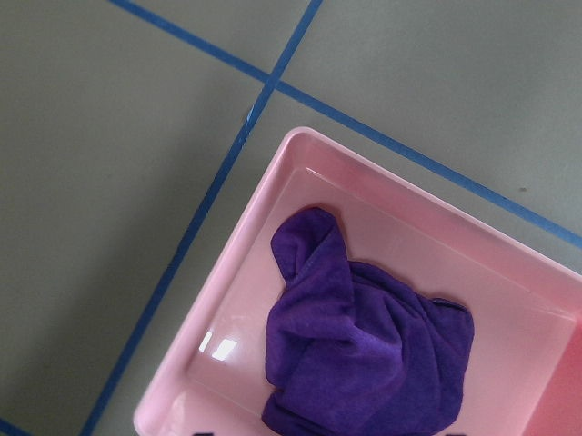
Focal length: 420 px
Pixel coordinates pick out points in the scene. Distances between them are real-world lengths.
Between the spot at pixel (72, 83) and the spot at pixel (65, 372), the distance is 0.272 m.
The image puts the spot at pixel (65, 372) at a depth of 0.388 m.
The depth of the spot at pixel (161, 210) is 0.396 m.
Seen from the camera, the spot at pixel (27, 336) lies at a depth of 0.389 m.
Measured in 3D, the distance from the spot at pixel (249, 169) to the spot at pixel (161, 210) is 0.091 m.
